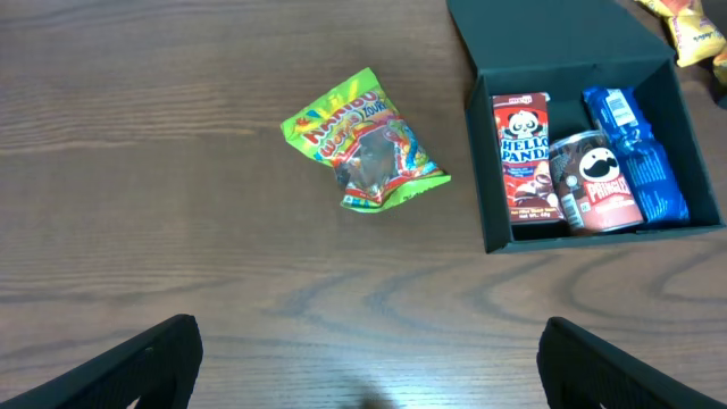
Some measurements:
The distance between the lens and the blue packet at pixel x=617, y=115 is 398 mm.
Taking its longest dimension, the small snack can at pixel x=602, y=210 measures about 100 mm.
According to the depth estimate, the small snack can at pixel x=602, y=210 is 352 mm from the camera.
